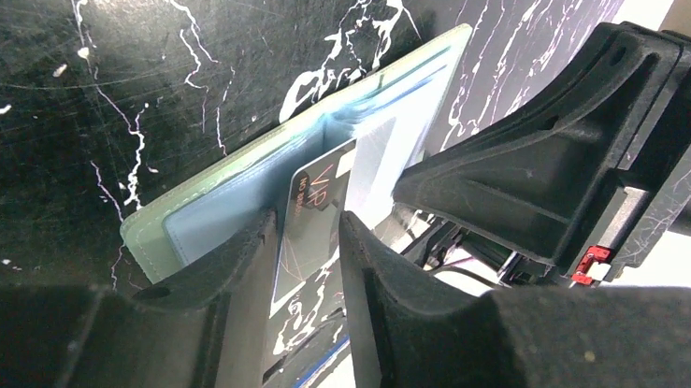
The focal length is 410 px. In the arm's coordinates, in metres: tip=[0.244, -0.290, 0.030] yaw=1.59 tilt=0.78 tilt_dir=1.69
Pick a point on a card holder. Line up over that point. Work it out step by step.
Card holder: at (195, 215)
Spot straight below the gripper: (301, 212)
Gap right in the picture ≈ -0.035 m
Gap up in the picture ≈ 0.024 m
Picture right, in the arm's axes = (cos(yaw), sin(yaw)) = (cos(1.59), sin(1.59)) = (-0.019, 1.000)
Picture up, in the arm's axes = (-sin(yaw), cos(yaw)) = (-1.000, -0.019)
Move = gap right * picture right + gap up * picture up = -0.035 * (-0.019, 1.000) + 0.024 * (-1.000, -0.019) = (-0.023, -0.035) m
Target = tip + move = (0.244, -0.290) + (-0.023, -0.035) = (0.221, -0.325) m
Distance to move = sqrt((-0.023)^2 + (-0.035)^2) = 0.042 m
Lined up before moving (within 0.02 m)? 0.042 >= 0.02, so no
